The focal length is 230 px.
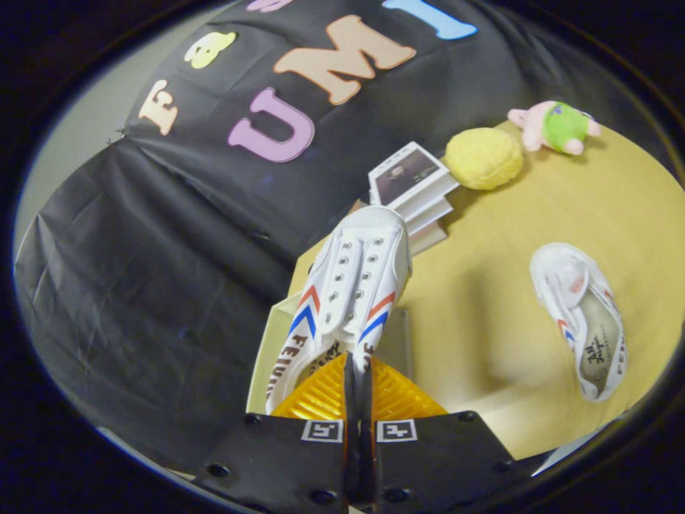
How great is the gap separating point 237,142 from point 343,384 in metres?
1.10

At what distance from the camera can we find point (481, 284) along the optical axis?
31.4cm

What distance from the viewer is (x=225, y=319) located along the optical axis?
2.709 feet

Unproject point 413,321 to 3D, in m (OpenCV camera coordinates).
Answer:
(0.121, 0.127, 0.375)

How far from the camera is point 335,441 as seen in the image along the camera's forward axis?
0.05m

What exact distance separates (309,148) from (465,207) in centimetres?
68.6

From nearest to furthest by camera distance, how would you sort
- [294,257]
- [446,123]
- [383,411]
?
[383,411] < [446,123] < [294,257]

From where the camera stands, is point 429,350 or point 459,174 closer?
point 429,350

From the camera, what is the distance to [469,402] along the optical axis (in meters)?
0.21

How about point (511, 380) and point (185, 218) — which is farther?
point (185, 218)

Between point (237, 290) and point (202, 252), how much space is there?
26.3 cm

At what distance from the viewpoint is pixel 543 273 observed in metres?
0.20

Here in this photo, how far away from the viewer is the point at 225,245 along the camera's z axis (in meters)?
0.99

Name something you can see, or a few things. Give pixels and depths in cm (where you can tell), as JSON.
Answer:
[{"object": "yellow table", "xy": [506, 343], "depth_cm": 22.6}, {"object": "storage box", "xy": [270, 343], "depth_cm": 39.3}, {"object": "yellow plush ball", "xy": [485, 158], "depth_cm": 34.3}, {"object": "white canvas shoe", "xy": [356, 278]}]

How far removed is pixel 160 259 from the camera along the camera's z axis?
76.2cm

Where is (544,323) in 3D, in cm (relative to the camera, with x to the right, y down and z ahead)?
(24.8, 9.1, 19.7)

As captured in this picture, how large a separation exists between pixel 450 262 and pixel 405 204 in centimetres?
14.8

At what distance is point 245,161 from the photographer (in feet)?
3.03
